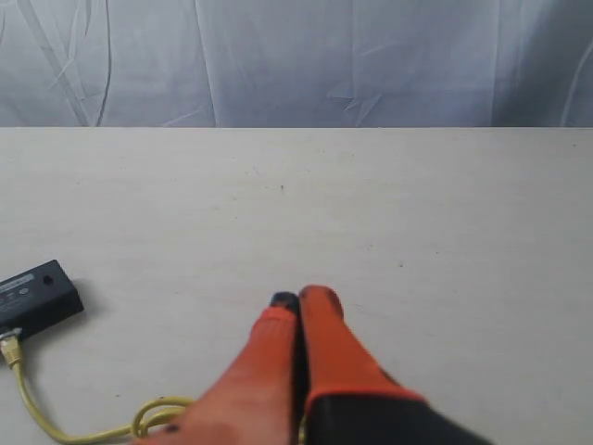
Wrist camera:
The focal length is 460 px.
How far is the surface at (428,53) from me, looking through this camera?
~717 millimetres
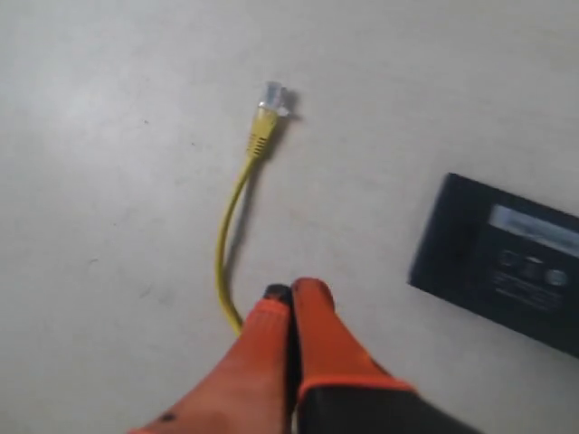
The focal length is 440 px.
How far is the surface at (116,242) from me, looking through this camera?
~253 millimetres
